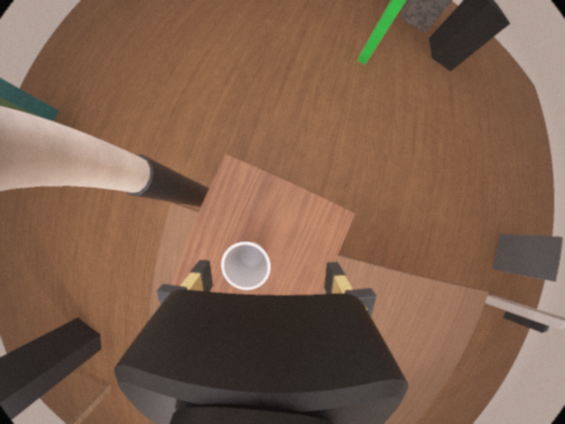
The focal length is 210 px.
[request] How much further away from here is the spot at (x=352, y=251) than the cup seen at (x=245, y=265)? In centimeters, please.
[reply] 75.5 centimeters.
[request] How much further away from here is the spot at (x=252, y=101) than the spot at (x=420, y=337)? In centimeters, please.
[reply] 72.1 centimeters.
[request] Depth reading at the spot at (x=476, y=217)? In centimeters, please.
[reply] 121.9 centimeters.
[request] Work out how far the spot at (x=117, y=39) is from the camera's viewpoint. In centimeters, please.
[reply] 109.1 centimeters.
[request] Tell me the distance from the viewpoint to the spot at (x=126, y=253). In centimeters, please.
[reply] 106.7 centimeters.
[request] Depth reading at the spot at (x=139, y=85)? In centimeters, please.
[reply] 109.9 centimeters.
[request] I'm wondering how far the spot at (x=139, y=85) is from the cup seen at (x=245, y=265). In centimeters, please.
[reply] 156.6 centimeters.
